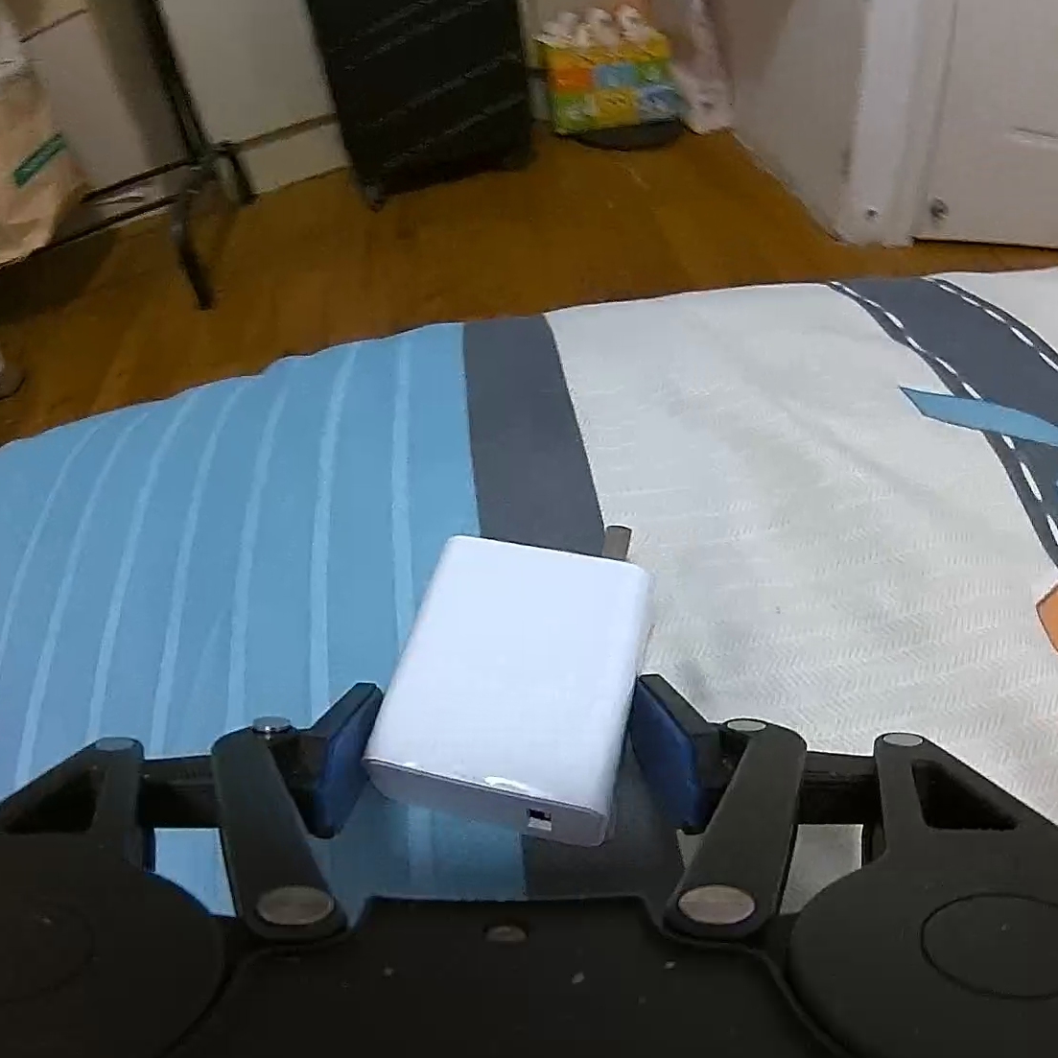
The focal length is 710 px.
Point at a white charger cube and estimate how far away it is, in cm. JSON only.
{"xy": [505, 711], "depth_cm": 12.0}
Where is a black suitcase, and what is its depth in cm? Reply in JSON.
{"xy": [414, 5], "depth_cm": 94.1}
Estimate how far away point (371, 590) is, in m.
0.182
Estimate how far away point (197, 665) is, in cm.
17.6
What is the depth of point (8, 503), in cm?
23.6
